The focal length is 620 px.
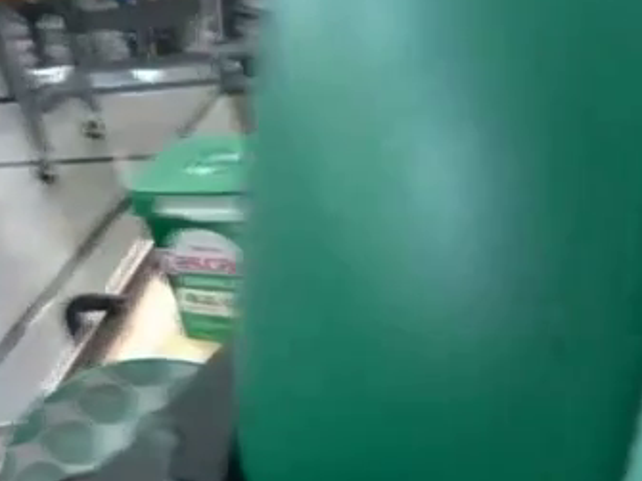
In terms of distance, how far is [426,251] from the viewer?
0.173 feet

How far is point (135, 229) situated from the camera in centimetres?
264.2

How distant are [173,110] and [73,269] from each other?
5.467ft

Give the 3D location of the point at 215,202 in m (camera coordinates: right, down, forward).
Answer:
(-0.097, -0.035, 0.562)

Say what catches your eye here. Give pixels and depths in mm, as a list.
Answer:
- plate (457, 251): 52 mm

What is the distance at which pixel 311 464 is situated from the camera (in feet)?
0.197

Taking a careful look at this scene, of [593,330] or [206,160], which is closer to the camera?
[593,330]

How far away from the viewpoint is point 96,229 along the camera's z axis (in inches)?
105.41

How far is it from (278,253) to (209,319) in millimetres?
612

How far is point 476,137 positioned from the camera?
5.1 cm

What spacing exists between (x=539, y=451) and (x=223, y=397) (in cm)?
3.9

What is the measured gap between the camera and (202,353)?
65.9 centimetres

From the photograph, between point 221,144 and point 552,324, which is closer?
point 552,324

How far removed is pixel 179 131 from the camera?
351.4 centimetres

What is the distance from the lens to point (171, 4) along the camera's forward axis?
3.042 meters

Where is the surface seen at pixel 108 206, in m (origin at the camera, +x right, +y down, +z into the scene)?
(-1.009, -0.164, 2.844)

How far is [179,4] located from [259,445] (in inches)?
129.47

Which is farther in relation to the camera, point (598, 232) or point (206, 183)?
point (206, 183)
